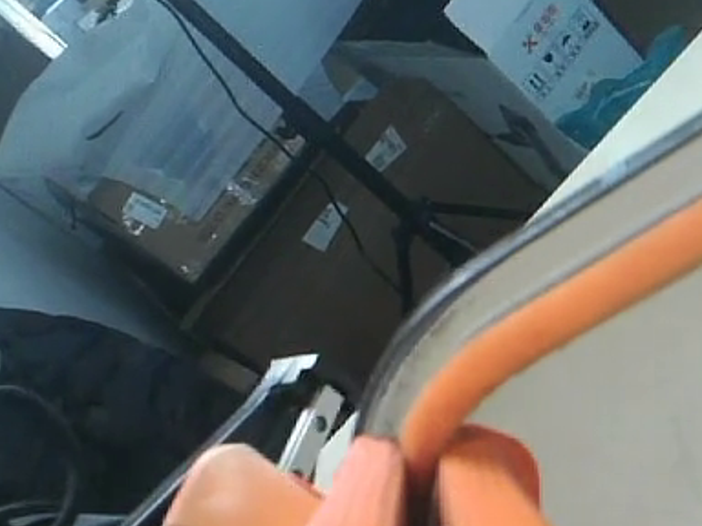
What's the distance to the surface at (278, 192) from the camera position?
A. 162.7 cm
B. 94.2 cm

A

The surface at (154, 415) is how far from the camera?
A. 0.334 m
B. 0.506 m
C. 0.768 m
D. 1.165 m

D

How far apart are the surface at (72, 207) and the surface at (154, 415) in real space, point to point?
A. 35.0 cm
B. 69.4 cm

B

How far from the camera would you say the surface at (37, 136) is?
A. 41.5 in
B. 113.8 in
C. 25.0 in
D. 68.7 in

D

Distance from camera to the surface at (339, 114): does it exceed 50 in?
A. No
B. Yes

B

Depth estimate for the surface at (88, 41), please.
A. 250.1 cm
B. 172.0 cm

B

